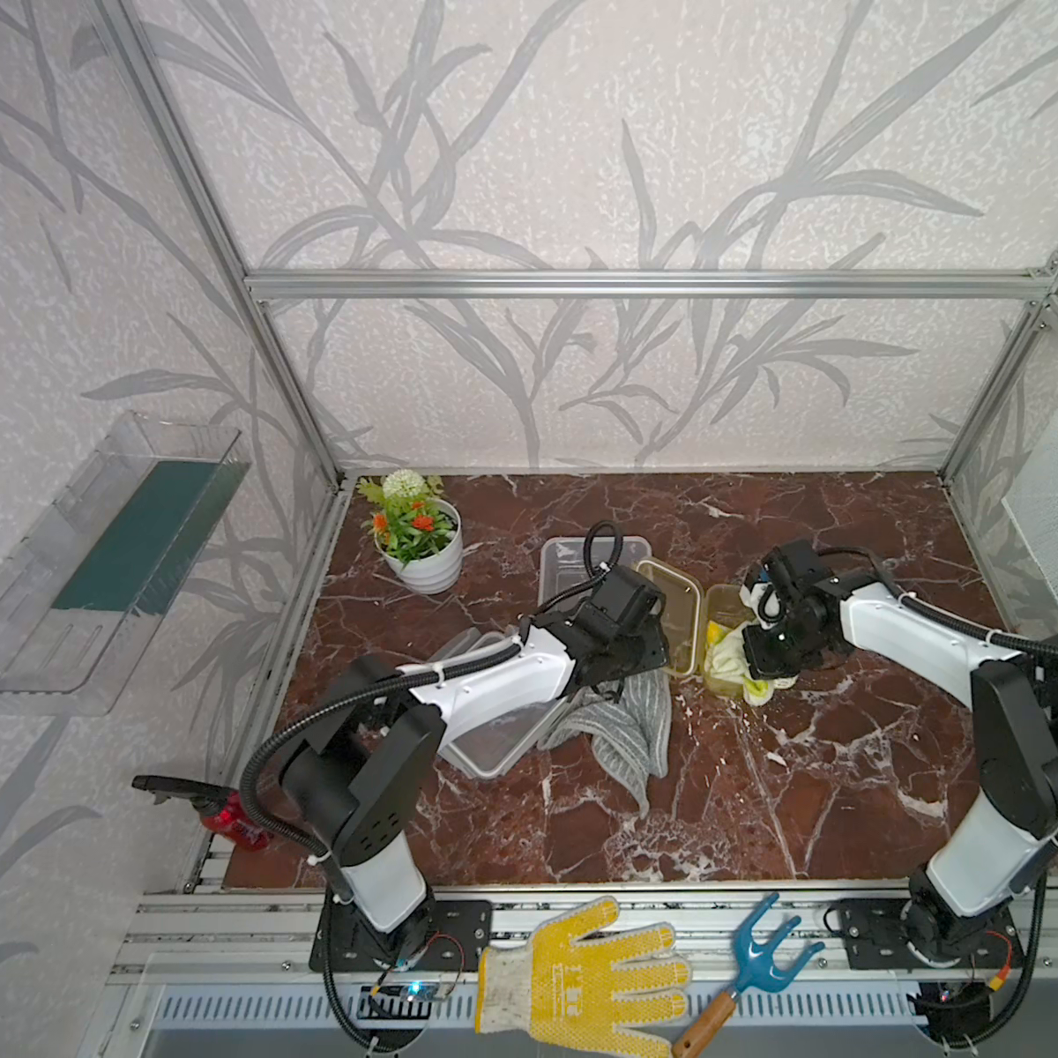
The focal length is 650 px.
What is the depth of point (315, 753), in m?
0.48
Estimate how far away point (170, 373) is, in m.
0.84
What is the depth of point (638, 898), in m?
0.78
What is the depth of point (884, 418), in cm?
119.3
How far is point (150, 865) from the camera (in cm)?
80.5
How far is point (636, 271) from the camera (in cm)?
97.0
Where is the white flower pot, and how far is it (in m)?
(439, 571), 1.014 m
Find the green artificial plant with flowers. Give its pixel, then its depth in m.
(410, 517), 0.945 m
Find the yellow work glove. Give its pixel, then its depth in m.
(573, 997), 0.709 m
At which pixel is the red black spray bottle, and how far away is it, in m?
(219, 807), 0.728 m
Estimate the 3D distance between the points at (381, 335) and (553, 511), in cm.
40.8
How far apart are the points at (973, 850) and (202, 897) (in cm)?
87.5
